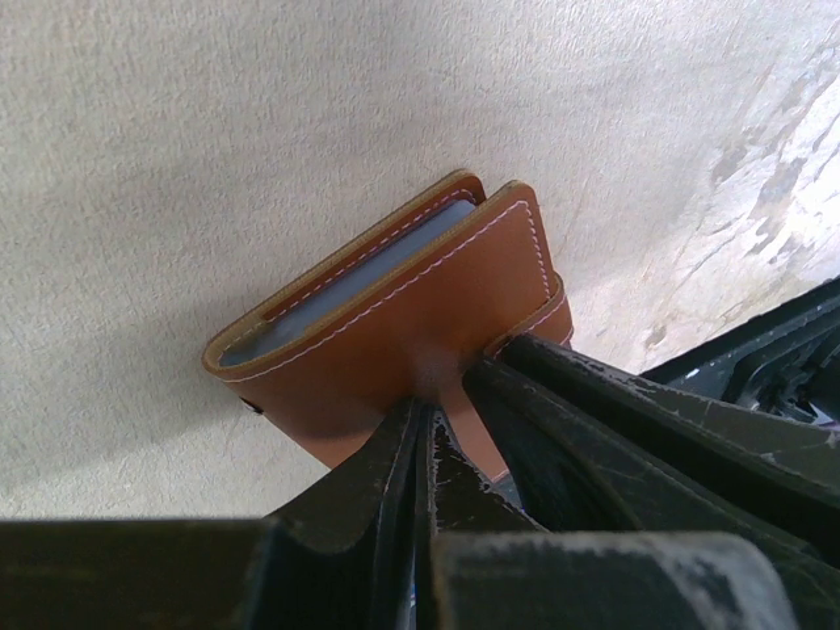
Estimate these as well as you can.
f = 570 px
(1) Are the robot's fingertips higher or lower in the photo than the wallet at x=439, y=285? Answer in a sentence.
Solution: The robot's fingertips are lower in the photo.
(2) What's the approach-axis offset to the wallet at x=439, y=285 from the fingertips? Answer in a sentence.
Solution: The fingertips would draw level with the wallet at x=439, y=285 after a forward move of 6 millimeters.
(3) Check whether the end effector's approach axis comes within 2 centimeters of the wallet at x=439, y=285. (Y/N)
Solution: N.
